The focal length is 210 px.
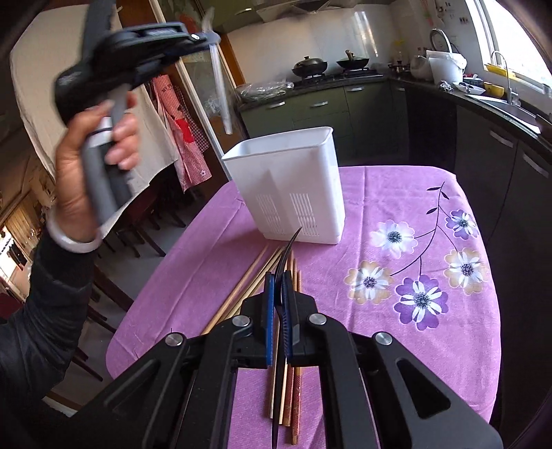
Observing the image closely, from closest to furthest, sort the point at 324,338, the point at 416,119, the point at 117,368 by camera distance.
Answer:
the point at 324,338
the point at 117,368
the point at 416,119

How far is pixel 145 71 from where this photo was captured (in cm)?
15.5

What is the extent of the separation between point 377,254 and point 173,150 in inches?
49.93

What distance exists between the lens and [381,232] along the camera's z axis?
29.1 centimetres

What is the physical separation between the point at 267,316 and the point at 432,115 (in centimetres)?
131.0

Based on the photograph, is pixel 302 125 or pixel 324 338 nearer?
pixel 324 338

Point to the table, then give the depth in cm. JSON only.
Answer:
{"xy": [396, 304], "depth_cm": 20.6}

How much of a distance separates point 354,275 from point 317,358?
20.9 cm

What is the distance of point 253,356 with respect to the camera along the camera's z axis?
0.067 m

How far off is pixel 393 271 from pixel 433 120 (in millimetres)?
1134

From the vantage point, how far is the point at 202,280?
13.39 inches

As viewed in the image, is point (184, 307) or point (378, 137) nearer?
point (184, 307)

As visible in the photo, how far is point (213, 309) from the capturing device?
28.9cm

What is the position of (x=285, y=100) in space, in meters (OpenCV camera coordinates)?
(0.093, -1.014, 1.474)

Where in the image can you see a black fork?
(283,266)

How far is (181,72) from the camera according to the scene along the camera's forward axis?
34.84 inches

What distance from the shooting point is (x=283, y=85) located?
1.498 meters

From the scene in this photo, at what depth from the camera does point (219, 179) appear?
138.4cm

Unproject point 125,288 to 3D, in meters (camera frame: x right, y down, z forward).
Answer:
(-1.390, 0.567, 1.581)
